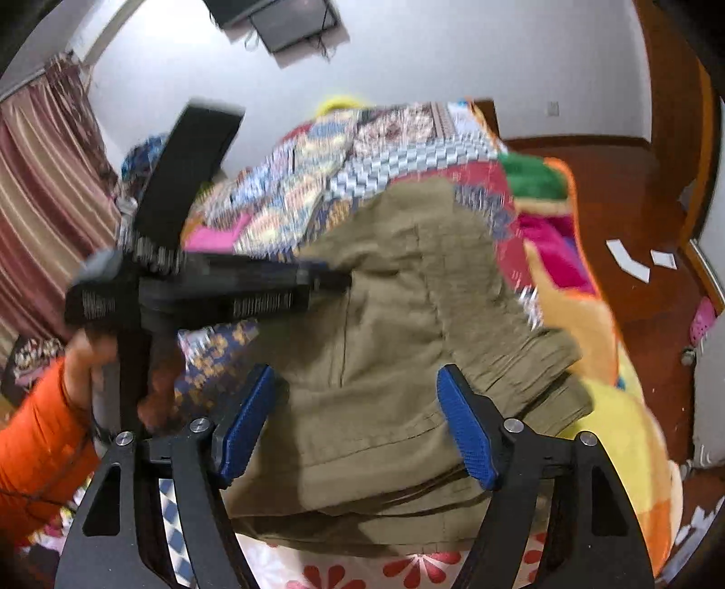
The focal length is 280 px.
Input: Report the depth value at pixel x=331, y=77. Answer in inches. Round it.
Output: About 45 in from the camera.
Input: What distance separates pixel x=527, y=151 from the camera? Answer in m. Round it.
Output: 1.24 m.
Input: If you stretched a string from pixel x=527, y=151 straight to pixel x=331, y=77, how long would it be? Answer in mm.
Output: Just about 1181 mm.
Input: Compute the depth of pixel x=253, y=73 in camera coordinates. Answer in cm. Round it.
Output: About 110 cm.
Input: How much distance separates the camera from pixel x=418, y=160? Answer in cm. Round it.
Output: Approximately 37 cm.
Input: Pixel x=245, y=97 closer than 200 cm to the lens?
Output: yes
